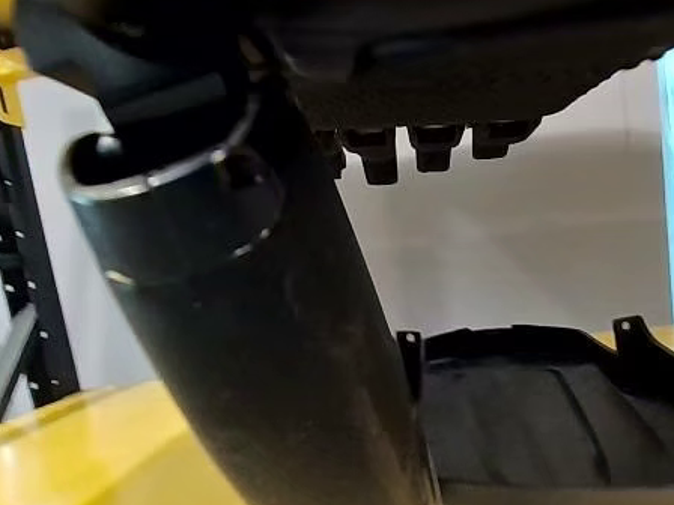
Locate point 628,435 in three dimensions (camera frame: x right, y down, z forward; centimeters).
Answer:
(14.0, 8.8, 19.8)

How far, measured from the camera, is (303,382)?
0.221 feet

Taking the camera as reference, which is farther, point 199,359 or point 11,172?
point 11,172

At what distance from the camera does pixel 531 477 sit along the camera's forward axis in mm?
183

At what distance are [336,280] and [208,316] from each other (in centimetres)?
1.8

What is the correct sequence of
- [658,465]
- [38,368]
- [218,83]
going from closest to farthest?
[218,83] → [658,465] → [38,368]

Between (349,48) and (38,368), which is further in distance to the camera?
(38,368)

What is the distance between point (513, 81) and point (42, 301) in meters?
0.786

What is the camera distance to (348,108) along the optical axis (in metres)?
0.074

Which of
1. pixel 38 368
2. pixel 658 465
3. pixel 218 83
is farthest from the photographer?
pixel 38 368

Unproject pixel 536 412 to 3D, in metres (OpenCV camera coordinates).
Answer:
(0.111, 0.089, 0.235)

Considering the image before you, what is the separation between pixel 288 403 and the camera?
69 mm

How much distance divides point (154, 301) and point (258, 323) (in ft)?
0.044

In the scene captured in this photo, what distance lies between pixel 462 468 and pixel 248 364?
6.81 inches

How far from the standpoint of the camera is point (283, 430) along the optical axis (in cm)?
7.1

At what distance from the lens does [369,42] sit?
57 mm

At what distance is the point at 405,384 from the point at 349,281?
26mm

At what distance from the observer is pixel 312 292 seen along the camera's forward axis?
6.4 centimetres

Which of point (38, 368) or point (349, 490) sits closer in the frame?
point (349, 490)

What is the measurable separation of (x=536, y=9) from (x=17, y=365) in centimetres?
75.2

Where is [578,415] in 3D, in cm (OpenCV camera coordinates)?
(12.8, 8.7, 22.2)

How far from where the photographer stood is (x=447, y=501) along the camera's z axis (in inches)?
4.80

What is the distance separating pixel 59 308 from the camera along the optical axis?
0.723 metres
